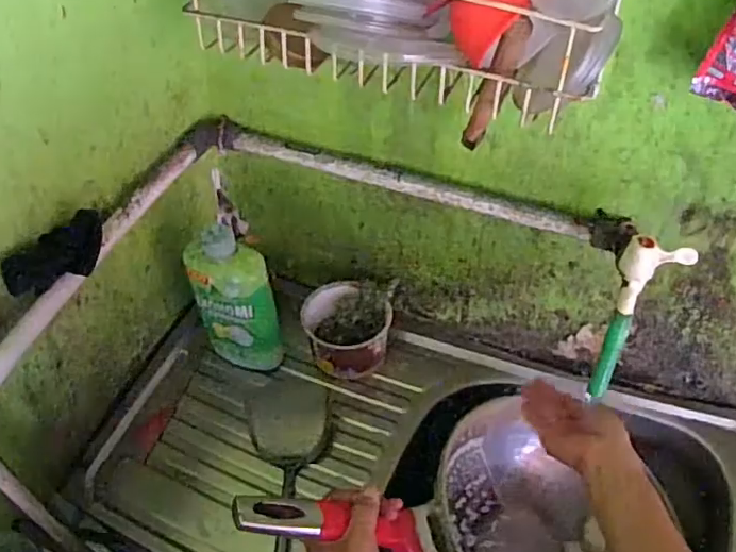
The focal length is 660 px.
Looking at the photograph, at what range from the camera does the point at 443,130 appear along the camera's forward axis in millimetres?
618

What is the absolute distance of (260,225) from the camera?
84.8 centimetres

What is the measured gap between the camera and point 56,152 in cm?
54.5

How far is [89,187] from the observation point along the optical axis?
0.602 meters

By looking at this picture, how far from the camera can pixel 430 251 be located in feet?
2.452

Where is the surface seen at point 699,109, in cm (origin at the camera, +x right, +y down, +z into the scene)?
(27.7, -13.8, 48.6)

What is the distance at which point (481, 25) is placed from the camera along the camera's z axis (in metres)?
0.425

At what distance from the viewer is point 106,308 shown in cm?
68.6

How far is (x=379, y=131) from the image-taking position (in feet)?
2.136

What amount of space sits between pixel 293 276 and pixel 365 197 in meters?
0.237

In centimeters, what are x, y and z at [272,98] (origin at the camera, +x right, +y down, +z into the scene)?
(-10.7, -19.0, 68.9)

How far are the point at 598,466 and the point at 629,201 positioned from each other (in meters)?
0.249

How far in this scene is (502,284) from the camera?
72.9 cm

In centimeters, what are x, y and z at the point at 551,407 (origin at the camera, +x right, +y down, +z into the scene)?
(18.2, 13.7, 63.6)
